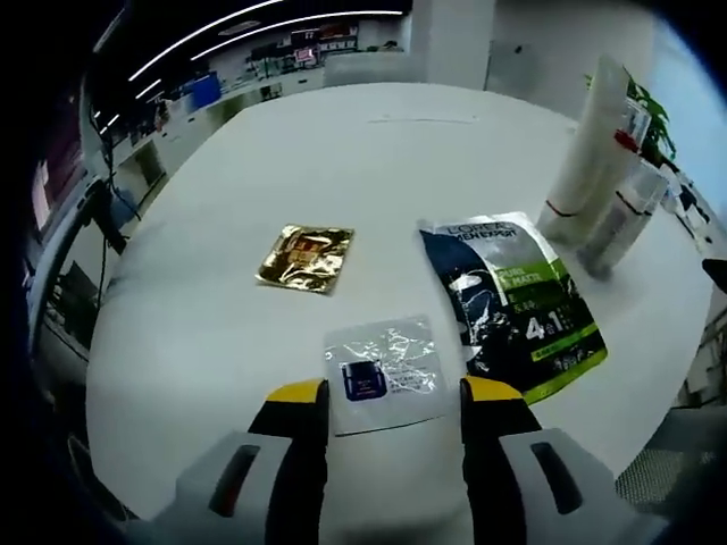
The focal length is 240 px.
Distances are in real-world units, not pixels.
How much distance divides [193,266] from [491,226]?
11.16 inches

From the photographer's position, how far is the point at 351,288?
0.534ft

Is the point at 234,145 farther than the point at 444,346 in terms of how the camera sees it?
Yes

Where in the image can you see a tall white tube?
(591, 152)

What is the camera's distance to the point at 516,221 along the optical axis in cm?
20.3

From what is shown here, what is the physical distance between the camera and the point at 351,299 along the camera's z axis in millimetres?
158

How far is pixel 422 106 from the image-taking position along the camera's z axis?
457mm

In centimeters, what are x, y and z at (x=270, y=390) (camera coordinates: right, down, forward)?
(-7.0, 6.7, 12.1)

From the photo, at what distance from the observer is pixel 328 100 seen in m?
0.521

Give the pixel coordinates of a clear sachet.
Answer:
(383, 370)

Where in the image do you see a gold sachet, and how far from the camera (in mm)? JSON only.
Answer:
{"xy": [304, 258], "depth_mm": 179}

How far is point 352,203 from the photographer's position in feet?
0.718

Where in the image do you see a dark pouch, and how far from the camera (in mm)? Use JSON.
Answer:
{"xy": [516, 301], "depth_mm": 150}

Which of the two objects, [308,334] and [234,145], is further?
[234,145]

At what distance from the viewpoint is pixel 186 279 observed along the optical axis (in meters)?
0.167

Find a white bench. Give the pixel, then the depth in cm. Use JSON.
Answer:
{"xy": [205, 329], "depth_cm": 14.0}

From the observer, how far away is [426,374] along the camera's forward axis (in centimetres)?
12.9

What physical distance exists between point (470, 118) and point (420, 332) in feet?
1.630

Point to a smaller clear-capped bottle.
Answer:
[621,225]

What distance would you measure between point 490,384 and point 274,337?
0.422ft

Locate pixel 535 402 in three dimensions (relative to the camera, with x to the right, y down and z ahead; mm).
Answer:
(92, 76, 113)

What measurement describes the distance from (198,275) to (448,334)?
0.217 m

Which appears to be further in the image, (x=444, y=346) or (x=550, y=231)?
(x=550, y=231)
